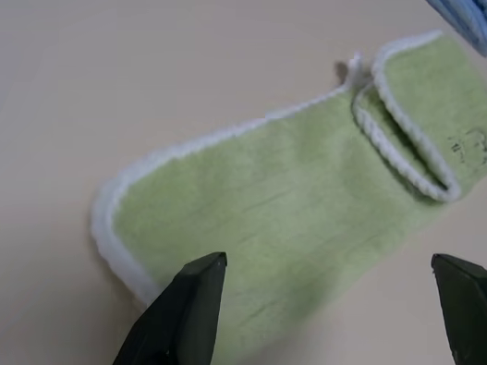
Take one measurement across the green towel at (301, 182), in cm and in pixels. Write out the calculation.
True size ≈ 12.2 cm
Endpoints: (258, 119), (363, 272)
Size in the image = √((363 − 258)² + (272 − 119)²) = 186 px
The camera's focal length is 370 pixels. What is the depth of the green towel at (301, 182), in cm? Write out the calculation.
Depth = focal length × true size / size in the image = 370 × 12.2 / 186 = 24.3 cm
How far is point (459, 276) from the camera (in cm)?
10.4
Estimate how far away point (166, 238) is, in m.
0.19
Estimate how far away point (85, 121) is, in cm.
20.3
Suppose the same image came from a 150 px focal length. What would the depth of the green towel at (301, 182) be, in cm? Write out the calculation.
Depth = focal length × true size / size in the image = 150 × 12.2 / 186 = 9.8 cm
